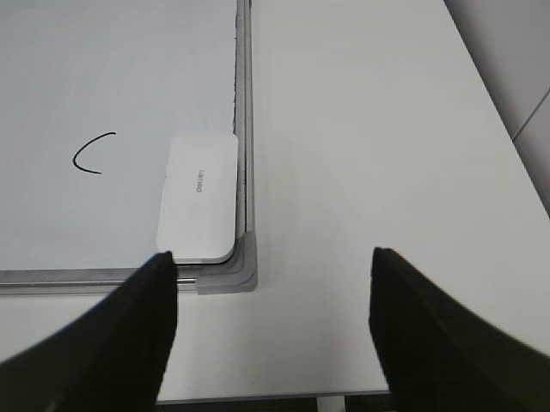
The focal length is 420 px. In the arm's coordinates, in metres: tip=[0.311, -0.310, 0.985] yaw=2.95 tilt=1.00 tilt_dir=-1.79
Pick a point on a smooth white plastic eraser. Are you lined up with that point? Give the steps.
Smooth white plastic eraser: at (200, 196)
Going straight down, the gripper lands at: (254, 389)
Offset right in the image: about -0.047 m
Offset up in the image: about 0.145 m
Image right, in the arm's axes = (cos(yaw), sin(yaw)) = (cos(2.95), sin(2.95)) = (-0.982, 0.190)
Image up, in the arm's axes = (-sin(yaw), cos(yaw)) = (-0.190, -0.982)
Move = offset right * image right + offset up * image up = -0.047 * (-0.982, 0.190) + 0.145 * (-0.190, -0.982) = (0.019, -0.151) m
New position = tip + move = (0.311, -0.310) + (0.019, -0.151) = (0.330, -0.461) m
Distance to move = sqrt(0.019^2 + (-0.151)^2) = 0.152 m
Lined up (within 0.02 m)? 0.152 >= 0.02, so no
